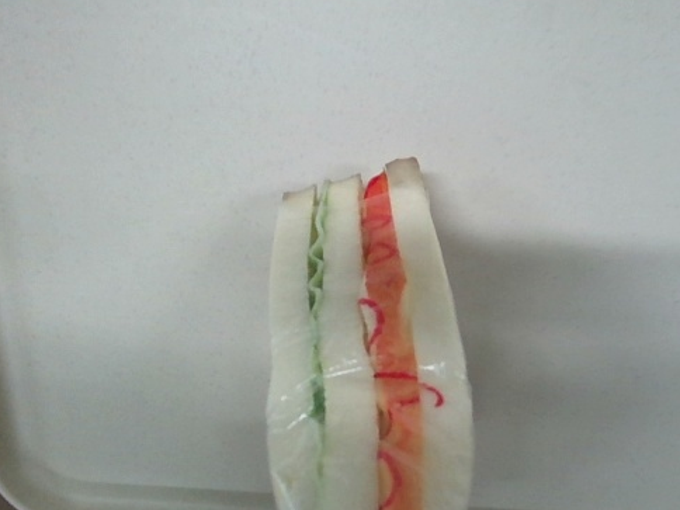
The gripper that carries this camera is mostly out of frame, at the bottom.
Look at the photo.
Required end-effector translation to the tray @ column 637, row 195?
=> 0.095 metres to the right / 0.094 metres up / 0.055 metres forward
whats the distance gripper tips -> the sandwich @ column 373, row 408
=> 0.040 metres
